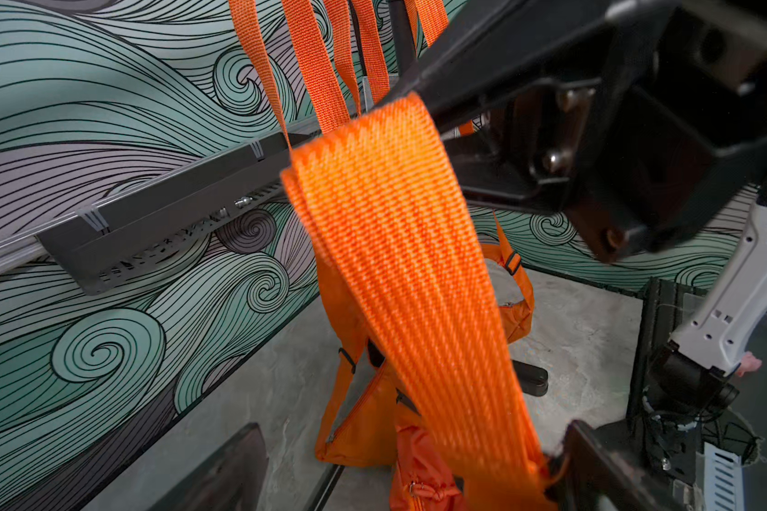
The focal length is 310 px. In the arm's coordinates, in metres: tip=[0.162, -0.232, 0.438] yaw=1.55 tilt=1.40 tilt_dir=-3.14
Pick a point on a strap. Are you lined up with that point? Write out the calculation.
Strap: pixel (374, 170)
Going straight down, the gripper lands: below the image
Gap right in the image ≈ 0.003 m
Gap up in the image ≈ 0.015 m
Image right, in the arm's axes = (cos(yaw), sin(yaw)) = (cos(1.55), sin(1.55)) = (0.021, 1.000)
Image up, in the arm's axes = (-sin(yaw), cos(yaw)) = (-1.000, 0.021)
Move = gap right · image right + gap up · image up = 0.003 · (0.021, 1.000) + 0.015 · (-1.000, 0.021) = (-0.015, 0.003) m
New position = tip + move = (0.162, -0.232) + (-0.015, 0.003) = (0.147, -0.229) m
Distance to move = √((-0.015)² + 0.003²) = 0.015 m
Lined up (within 0.02 m)? 0.015 < 0.02, so yes
